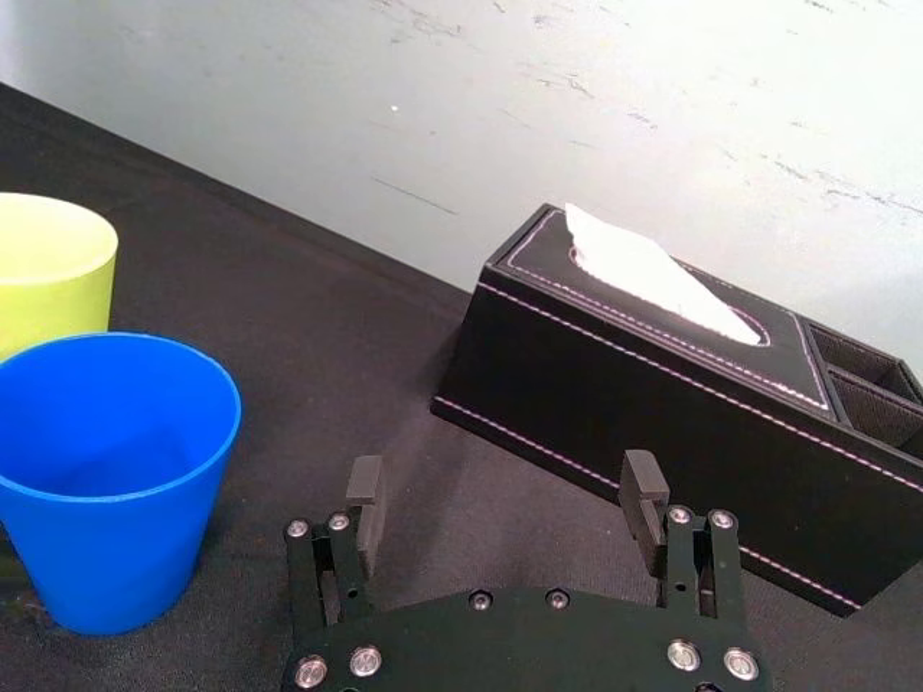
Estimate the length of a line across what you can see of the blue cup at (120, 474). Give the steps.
True span ≈ 9.4 cm
Endpoints: (120, 333), (120, 632)
Span in the image = 632 − 333 = 299 px
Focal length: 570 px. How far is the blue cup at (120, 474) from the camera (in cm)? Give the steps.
Depth = focal length × true span / span in the image = 570 × 9.4 / 299 = 17.9 cm
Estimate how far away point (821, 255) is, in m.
0.57
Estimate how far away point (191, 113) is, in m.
0.75
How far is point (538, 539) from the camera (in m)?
0.27
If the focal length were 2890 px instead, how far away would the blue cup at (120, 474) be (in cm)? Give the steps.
Depth = focal length × true span / span in the image = 2890 × 9.4 / 299 = 90.9 cm
